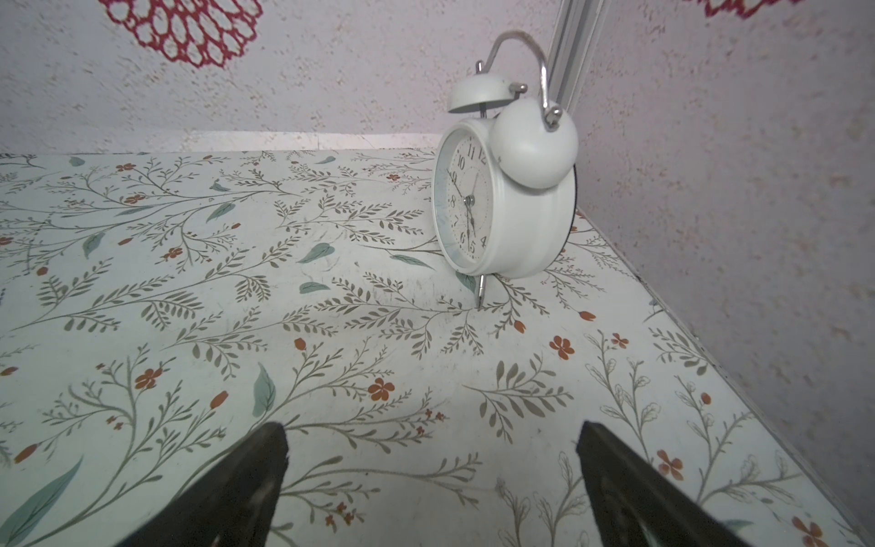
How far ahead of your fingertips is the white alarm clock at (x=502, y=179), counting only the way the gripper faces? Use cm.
11.5 cm.

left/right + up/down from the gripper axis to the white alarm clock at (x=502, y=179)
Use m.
0.041 m to the right and 0.050 m up.

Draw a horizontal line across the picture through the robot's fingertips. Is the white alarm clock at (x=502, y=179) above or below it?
Above.

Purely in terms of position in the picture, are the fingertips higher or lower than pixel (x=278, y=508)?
Higher.

